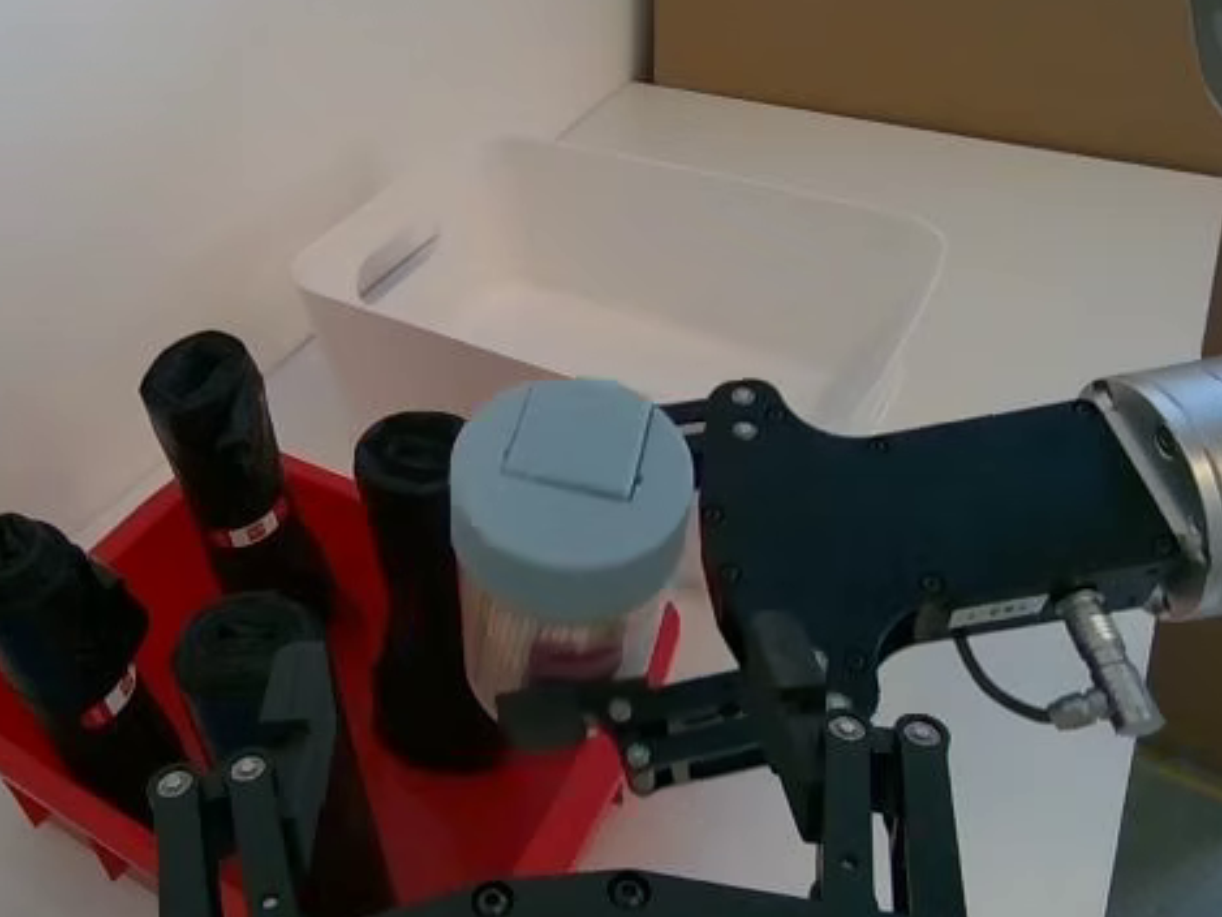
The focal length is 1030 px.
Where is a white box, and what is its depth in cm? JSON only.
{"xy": [511, 261], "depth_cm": 68.6}
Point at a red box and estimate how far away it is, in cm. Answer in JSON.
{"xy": [506, 801], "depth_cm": 41.4}
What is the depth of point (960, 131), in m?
0.87
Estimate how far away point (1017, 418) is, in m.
0.24
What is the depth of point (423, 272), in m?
0.64
